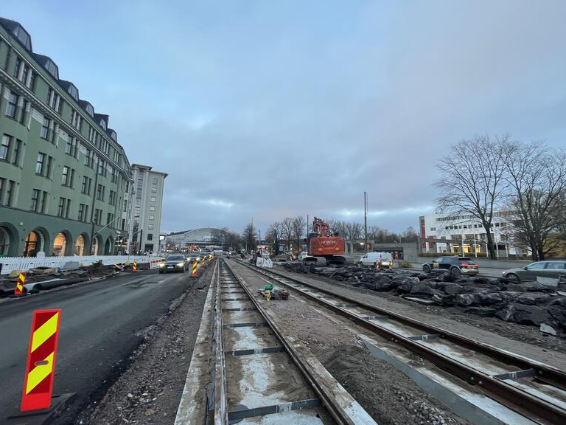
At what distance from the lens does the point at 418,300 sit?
11250 millimetres

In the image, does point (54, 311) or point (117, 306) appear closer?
point (54, 311)

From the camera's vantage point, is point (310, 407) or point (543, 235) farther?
point (543, 235)

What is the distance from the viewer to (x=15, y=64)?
2421cm

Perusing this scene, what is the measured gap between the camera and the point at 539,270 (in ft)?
52.1

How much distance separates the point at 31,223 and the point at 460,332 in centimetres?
3326

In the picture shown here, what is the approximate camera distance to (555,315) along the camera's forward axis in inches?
296

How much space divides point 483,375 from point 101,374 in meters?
5.82

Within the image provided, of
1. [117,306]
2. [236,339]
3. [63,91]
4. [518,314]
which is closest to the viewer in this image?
[236,339]

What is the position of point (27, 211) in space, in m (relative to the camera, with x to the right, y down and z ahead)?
(-22.38, -0.09, 26.06)

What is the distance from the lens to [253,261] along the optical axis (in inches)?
1759

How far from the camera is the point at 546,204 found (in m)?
31.7

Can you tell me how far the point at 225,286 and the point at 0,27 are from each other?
86.5 feet

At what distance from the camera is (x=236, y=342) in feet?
20.0

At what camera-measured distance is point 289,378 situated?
440cm

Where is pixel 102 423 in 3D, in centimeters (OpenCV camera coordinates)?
(-207, 242, 337)

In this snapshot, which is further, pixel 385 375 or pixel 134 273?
pixel 134 273

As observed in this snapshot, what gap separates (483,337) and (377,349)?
3065 millimetres

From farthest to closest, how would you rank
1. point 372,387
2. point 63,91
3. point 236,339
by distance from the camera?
1. point 63,91
2. point 236,339
3. point 372,387

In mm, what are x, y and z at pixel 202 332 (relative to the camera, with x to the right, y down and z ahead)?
(-1930, 2883, 7031)

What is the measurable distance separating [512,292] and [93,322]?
49.7 feet

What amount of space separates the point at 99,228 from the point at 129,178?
18.8 m

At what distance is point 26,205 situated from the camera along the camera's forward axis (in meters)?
26.2
